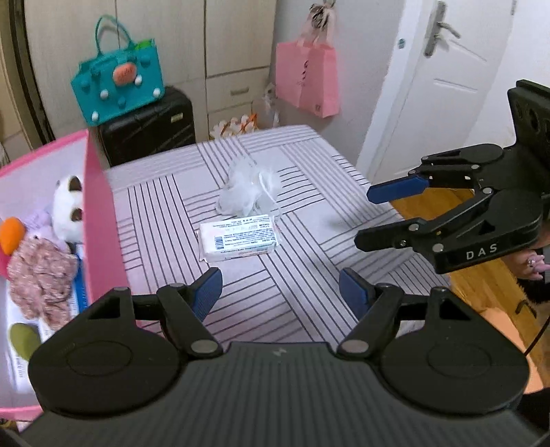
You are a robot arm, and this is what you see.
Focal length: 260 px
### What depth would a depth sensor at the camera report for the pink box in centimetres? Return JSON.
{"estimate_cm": 20.7}

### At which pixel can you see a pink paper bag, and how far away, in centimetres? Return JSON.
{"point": [308, 79], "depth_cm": 86.5}

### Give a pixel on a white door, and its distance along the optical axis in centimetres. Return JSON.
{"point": [443, 79], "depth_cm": 76.9}

